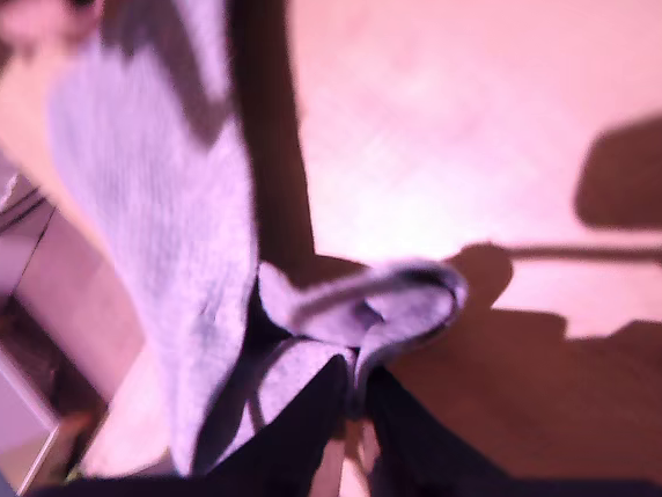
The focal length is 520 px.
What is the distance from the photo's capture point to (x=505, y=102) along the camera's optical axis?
14.0 centimetres

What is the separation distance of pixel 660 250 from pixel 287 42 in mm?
120

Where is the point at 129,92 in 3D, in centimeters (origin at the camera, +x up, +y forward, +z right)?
(5.2, 17.9, -6.7)

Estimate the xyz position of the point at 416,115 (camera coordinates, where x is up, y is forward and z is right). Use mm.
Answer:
(38, 150, 24)

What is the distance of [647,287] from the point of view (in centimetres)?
12.8

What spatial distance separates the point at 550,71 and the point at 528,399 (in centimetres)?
8.7

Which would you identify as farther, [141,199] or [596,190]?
[141,199]

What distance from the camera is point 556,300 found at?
0.137 m

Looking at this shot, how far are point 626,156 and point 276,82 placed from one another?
10.3cm

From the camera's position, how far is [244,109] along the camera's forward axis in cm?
17.4

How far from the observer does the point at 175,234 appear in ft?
0.560

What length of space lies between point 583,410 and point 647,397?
0.60 inches

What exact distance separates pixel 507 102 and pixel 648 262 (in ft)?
0.177

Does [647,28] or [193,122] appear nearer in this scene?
[647,28]

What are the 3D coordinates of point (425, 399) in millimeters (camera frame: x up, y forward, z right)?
(-44, 153, 28)

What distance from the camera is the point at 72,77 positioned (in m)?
0.192

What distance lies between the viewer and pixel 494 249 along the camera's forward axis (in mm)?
143

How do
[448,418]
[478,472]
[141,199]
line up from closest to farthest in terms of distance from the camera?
[478,472] → [448,418] → [141,199]

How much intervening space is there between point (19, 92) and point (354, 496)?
7.86 inches

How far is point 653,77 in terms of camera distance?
125mm

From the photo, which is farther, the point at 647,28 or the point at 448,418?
the point at 448,418

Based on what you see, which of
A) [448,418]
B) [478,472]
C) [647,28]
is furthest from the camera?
[448,418]

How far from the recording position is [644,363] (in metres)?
0.129
